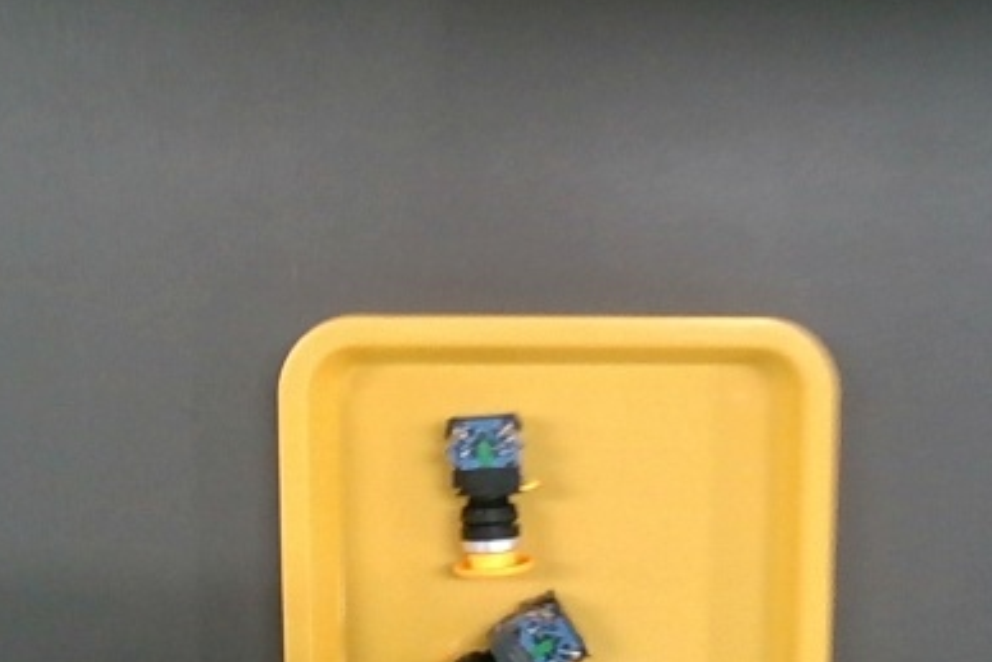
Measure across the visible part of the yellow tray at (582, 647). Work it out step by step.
Physical size ≈ 27.3 cm
Endpoints: (287, 647), (829, 647)
Apparent size = 829 − 287 = 542 px
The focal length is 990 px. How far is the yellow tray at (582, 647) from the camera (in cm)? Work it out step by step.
Depth = focal length × physical size ÷ apparent size = 990 × 27.3 ÷ 542 = 49.9 cm
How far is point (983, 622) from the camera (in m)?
0.512
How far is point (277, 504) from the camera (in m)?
0.514
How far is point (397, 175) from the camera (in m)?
0.500
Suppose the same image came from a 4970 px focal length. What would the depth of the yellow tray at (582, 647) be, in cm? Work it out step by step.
Depth = focal length × physical size ÷ apparent size = 4970 × 27.3 ÷ 542 = 250.3 cm
